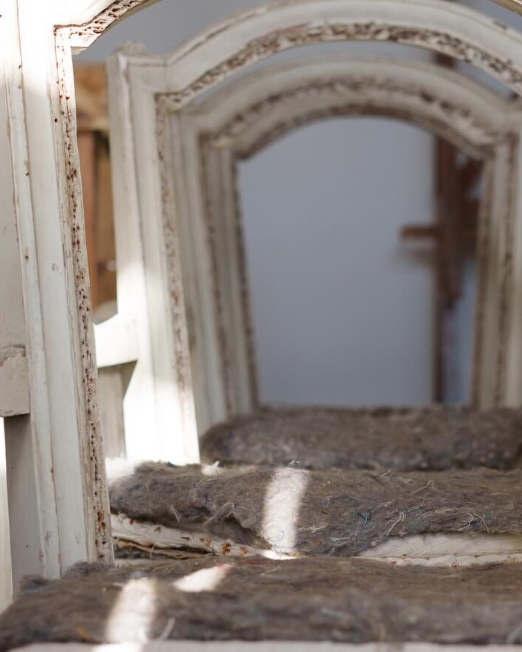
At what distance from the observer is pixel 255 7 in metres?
2.15

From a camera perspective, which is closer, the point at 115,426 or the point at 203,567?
the point at 203,567

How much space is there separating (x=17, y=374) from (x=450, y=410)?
1.63 m

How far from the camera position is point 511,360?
110 inches

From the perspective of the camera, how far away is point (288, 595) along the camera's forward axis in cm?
125

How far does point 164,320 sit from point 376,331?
247 cm

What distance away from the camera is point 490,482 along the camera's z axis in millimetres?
1882

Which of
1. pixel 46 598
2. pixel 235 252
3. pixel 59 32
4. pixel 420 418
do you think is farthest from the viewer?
pixel 235 252

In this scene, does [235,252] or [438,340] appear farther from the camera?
[438,340]

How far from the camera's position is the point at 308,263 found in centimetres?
460

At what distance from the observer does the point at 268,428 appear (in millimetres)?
2642

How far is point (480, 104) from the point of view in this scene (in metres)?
2.75

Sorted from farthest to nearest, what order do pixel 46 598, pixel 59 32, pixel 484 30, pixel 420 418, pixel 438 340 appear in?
pixel 438 340, pixel 420 418, pixel 484 30, pixel 59 32, pixel 46 598

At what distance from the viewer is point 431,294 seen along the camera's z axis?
452 centimetres

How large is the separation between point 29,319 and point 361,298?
10.4ft

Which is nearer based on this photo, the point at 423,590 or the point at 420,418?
the point at 423,590

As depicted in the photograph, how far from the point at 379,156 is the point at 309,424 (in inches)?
78.7

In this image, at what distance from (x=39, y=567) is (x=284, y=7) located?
1.12m

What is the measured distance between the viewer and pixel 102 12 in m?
1.53

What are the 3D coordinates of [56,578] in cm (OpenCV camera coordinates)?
(-25, 31, 149)

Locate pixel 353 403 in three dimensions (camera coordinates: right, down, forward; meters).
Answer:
(0.35, 0.29, 4.60)

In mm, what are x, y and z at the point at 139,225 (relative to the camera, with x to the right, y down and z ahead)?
(-219, -183, 2200)

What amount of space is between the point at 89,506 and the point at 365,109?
1.66 m
